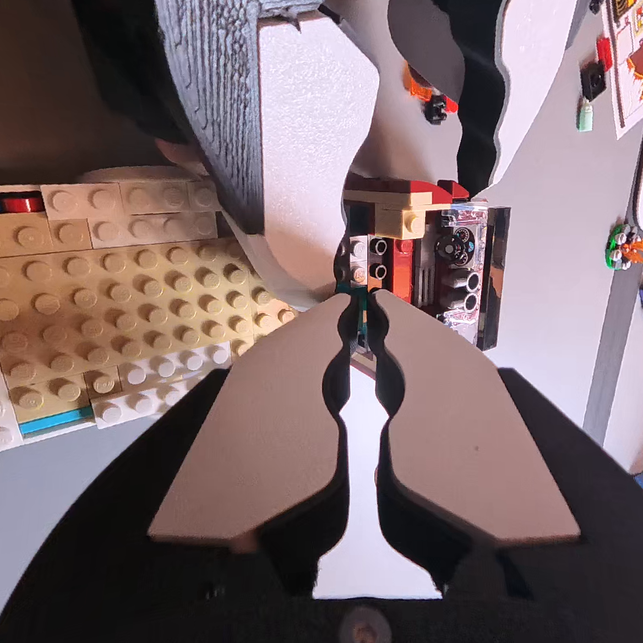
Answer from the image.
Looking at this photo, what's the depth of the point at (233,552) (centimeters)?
6.3
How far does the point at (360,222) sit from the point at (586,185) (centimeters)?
20.0
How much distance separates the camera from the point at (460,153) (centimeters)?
14.5
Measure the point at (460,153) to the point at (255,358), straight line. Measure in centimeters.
10.0
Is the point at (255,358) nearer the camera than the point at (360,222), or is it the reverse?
point at (255,358)
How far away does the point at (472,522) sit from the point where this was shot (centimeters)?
6.3
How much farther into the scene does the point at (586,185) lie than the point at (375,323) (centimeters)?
14.2
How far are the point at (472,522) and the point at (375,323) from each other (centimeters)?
6.1
